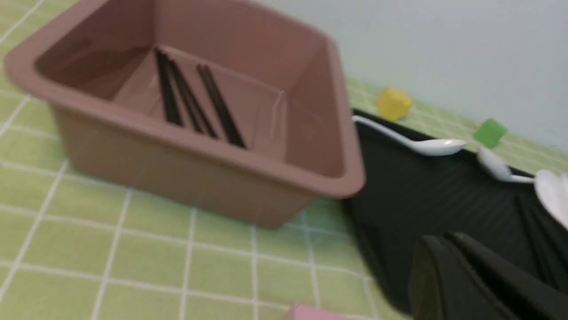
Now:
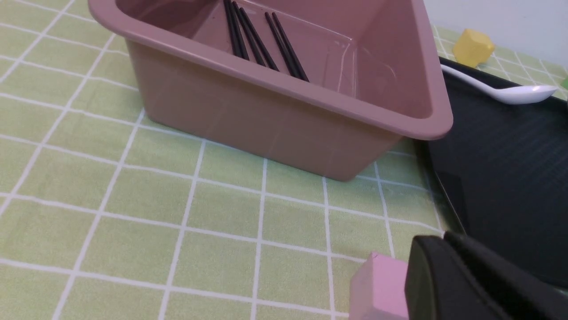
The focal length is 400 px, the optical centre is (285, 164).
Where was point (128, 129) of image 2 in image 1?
[50, 179]
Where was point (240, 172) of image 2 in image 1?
[167, 221]
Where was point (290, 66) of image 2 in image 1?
[223, 119]
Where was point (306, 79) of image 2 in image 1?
[238, 132]
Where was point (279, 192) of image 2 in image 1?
[207, 241]
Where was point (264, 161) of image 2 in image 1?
[193, 210]
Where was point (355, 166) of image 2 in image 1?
[281, 215]
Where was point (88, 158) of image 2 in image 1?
[4, 209]
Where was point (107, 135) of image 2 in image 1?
[27, 185]
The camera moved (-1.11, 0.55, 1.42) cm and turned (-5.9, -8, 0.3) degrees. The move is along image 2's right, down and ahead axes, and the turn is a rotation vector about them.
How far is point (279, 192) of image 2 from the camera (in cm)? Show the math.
In image 1: (207, 241)
Lens distortion: small
Corrected for the turn = (207, 241) rotated by (5.9, 8, -0.3) degrees = (265, 198)
Disparity in x = 265 − 279 = -14 px
Pixels from centre = 265 − 285 = -20 px
Depth = (focal length × move right − pixels from centre × move ahead) ÷ disparity = (400 × (-1.11) − (-20) × 1.42) ÷ (-14) = (-444 − (-28.4)) ÷ (-14) = -415.6 ÷ (-14) = 29.7 cm
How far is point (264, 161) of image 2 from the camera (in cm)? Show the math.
In image 1: (193, 210)
Lens distortion: small
Corrected for the turn = (193, 210) rotated by (5.9, 8, -0.3) degrees = (251, 168)
Disparity in x = 251 − 264 = -13 px
Pixels from centre = 251 − 285 = -34 px
Depth = (focal length × move right − pixels from centre × move ahead) ÷ disparity = (400 × (-1.11) − (-34) × 1.42) ÷ (-13) = (-444 − (-48.28)) ÷ (-13) = -395.72 ÷ (-13) = 30.4 cm
